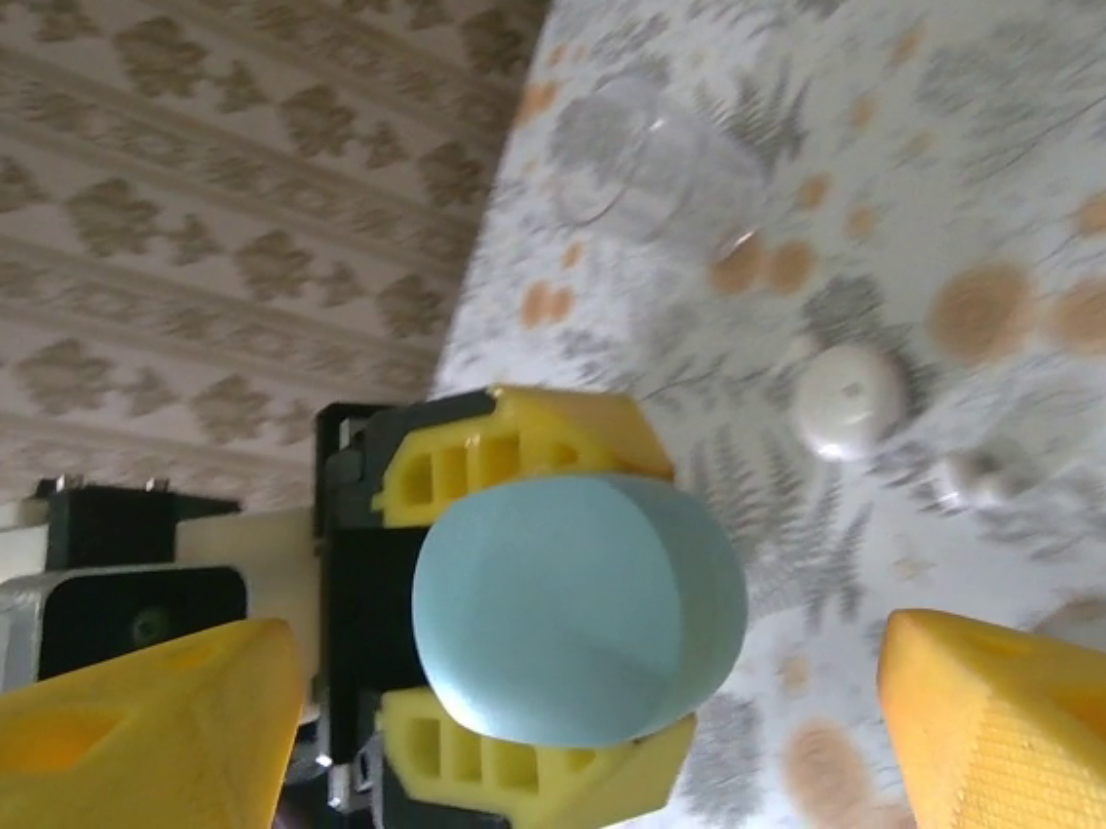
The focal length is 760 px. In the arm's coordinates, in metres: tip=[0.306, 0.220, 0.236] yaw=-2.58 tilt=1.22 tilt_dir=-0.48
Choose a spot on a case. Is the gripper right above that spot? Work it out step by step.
Case: pixel (580, 605)
Spot straight below the gripper: (696, 659)
Gap right in the picture ≈ -0.014 m
Gap up in the picture ≈ 0.009 m
Picture right, in the arm's axes = (cos(yaw), sin(yaw)) = (cos(-2.58), sin(-2.58)) = (-0.846, -0.533)
Picture up, in the arm's axes = (-sin(yaw), cos(yaw)) = (0.533, -0.846)
Move = gap right × picture right + gap up × picture up = -0.014 × (-0.846, -0.533) + 0.009 × (0.533, -0.846) = (0.017, 0.000) m
Goal = tip + move = (0.306, 0.220) + (0.017, 0.000) = (0.323, 0.220) m
Length of the move = √(0.017² + 0.000²) = 0.017 m
Lined up (within 0.02 m)? 0.017 < 0.02, so yes
